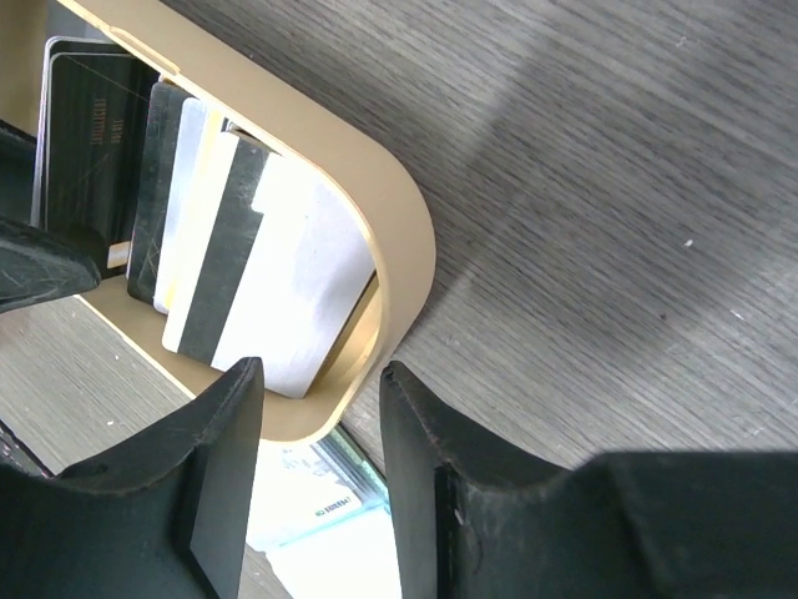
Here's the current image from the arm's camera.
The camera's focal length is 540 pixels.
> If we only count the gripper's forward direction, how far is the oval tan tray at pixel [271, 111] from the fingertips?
4.6 cm.
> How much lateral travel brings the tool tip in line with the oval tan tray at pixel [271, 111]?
Left by 1.2 cm.
